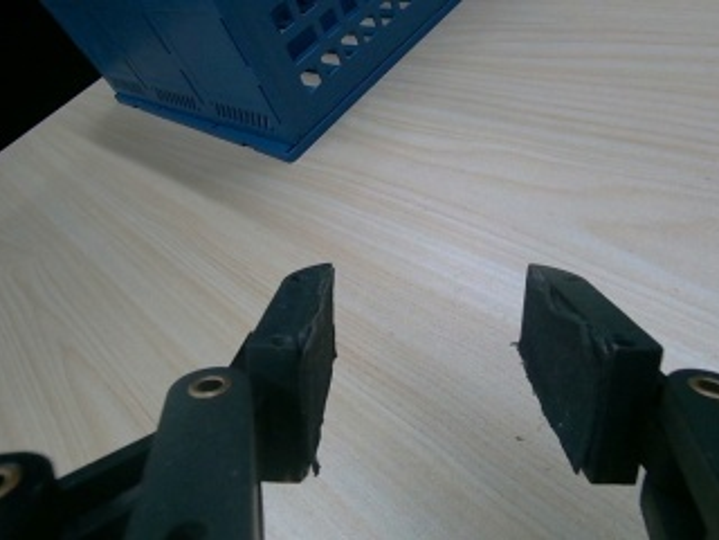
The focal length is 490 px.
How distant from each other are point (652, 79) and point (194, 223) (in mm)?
245

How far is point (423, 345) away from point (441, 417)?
0.028 meters

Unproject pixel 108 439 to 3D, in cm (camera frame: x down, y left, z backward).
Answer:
(6.9, 10.1, -20.2)

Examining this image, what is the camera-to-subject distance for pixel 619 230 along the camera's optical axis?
179 mm

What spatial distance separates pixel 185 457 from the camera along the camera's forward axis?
0.190 feet

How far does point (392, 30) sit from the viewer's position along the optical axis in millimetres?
304

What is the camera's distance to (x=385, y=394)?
17.2cm

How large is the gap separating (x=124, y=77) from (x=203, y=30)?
0.551 ft

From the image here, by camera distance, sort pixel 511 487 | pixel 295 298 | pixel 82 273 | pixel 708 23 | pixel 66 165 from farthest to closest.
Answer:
pixel 66 165 → pixel 82 273 → pixel 708 23 → pixel 511 487 → pixel 295 298

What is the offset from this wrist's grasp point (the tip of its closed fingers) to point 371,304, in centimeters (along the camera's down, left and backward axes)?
(0.8, 1.0, -8.7)

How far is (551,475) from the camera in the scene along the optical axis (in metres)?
0.138

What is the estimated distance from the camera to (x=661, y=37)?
0.238m

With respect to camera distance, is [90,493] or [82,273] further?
[82,273]

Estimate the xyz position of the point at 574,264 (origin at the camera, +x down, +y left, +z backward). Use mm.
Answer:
(-2, -80, -177)

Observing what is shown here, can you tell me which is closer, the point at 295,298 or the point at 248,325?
the point at 295,298

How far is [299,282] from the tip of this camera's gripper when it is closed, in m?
0.031

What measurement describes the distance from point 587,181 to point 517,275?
0.055 m

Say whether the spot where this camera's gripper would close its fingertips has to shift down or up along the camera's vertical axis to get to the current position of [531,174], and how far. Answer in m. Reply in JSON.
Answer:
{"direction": "up", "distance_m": 0.049}

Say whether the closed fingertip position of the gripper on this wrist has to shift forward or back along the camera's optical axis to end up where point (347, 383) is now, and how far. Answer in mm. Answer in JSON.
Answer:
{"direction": "forward", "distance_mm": 69}

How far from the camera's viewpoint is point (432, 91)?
278mm

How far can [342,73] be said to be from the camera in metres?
0.289

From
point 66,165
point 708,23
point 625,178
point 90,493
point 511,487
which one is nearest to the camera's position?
point 90,493

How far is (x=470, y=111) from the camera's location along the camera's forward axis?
0.255 metres

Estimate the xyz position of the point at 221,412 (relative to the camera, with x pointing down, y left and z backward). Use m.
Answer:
(0.019, 0.018, -0.065)

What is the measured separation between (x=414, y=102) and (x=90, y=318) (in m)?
0.208

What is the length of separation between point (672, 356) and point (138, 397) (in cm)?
20.3

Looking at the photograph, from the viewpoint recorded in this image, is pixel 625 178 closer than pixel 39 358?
Yes
